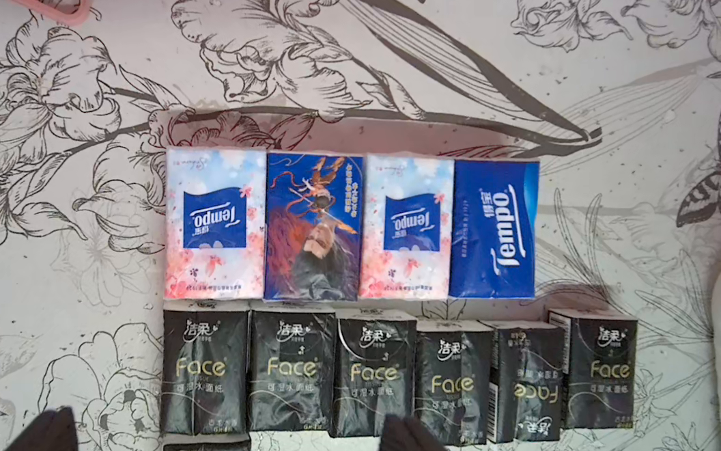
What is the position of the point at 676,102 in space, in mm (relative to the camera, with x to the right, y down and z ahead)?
(196, -78, 360)

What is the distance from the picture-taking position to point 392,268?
264mm

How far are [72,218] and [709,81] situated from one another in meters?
0.411

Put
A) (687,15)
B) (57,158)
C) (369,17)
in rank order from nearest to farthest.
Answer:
(57,158), (369,17), (687,15)

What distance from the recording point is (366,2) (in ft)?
0.900

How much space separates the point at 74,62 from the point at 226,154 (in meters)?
0.098

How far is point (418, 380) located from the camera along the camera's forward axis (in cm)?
28.7

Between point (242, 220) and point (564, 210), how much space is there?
8.38 inches

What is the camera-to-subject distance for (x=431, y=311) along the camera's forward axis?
0.312m

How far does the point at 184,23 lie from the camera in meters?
0.235

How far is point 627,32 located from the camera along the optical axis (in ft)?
1.119

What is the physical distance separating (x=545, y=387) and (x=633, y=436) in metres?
0.096

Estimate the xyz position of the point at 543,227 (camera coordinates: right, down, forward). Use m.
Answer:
(0.108, -0.001, 0.335)

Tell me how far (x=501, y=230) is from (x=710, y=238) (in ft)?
0.572

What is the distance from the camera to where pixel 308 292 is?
0.250 meters

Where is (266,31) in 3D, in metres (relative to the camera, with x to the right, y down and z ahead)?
(-0.054, -0.105, 0.253)

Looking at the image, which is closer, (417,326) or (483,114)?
(417,326)

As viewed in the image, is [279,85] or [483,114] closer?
[279,85]

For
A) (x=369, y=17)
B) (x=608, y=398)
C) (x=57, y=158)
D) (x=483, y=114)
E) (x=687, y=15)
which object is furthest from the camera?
(x=687, y=15)

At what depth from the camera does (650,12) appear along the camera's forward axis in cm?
34.6

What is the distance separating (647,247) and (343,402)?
22.6cm

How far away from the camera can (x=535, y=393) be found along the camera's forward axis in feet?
1.037
